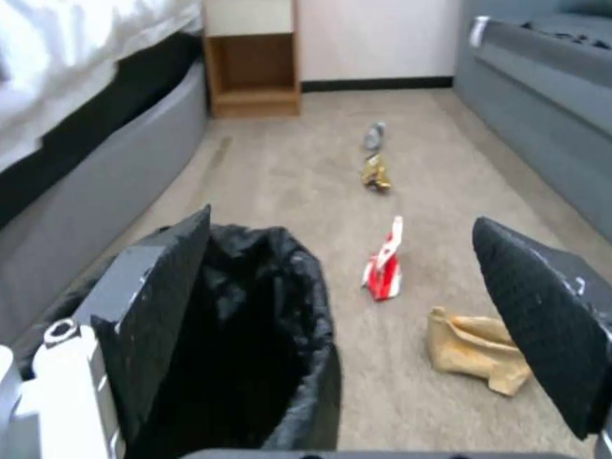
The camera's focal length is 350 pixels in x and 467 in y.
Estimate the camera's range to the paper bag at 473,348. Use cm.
57.1

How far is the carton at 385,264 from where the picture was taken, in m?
0.760

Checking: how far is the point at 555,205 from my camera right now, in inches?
37.5

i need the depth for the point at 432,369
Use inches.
23.3

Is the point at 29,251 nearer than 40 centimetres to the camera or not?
no

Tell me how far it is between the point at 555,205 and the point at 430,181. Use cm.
34.6

